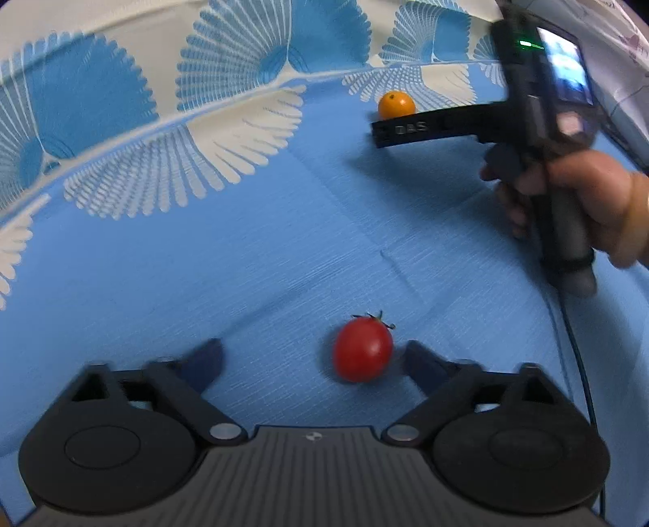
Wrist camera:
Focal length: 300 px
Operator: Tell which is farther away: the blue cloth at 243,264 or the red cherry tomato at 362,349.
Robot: the blue cloth
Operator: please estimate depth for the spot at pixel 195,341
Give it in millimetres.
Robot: 152 millimetres
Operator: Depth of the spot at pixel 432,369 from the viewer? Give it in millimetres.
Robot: 104 millimetres
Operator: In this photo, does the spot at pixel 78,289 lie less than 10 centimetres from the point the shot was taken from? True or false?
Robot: false
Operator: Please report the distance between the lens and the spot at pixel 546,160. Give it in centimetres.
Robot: 13.1 centimetres
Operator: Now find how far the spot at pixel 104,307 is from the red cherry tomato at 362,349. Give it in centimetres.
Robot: 16.1 centimetres
